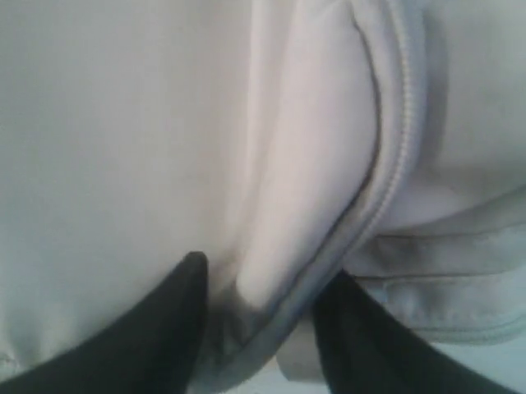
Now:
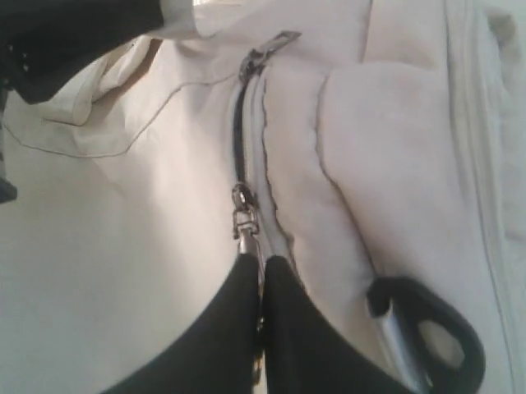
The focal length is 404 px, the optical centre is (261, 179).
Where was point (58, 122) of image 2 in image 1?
out of view
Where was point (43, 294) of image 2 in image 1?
out of view
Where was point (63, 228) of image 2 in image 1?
out of view
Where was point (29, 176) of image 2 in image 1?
out of view
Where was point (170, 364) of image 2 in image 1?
on the gripper
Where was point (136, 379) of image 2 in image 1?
on the gripper
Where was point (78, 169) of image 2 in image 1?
out of view
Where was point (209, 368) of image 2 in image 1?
on the gripper
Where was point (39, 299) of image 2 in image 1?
out of view
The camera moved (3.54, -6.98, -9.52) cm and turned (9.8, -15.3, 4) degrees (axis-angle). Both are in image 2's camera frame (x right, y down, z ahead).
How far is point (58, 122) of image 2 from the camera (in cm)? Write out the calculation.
Match in image 1: out of view, so can't triangulate
Depth ≈ 34.6 cm
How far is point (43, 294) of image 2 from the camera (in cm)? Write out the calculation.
Match in image 1: out of view, so can't triangulate
Depth ≈ 31.0 cm
